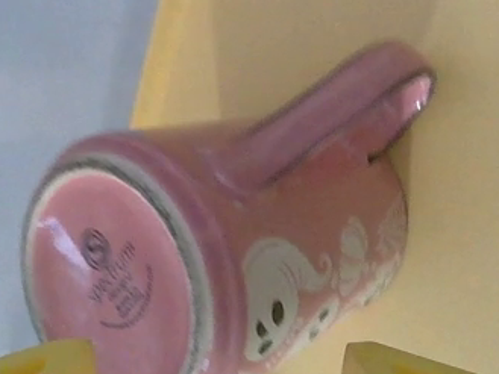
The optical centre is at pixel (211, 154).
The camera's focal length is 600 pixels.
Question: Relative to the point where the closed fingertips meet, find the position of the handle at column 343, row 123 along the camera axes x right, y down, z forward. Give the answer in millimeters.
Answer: (37, -43, 76)

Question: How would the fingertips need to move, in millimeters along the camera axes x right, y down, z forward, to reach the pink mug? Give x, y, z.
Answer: (-3, -11, 51)

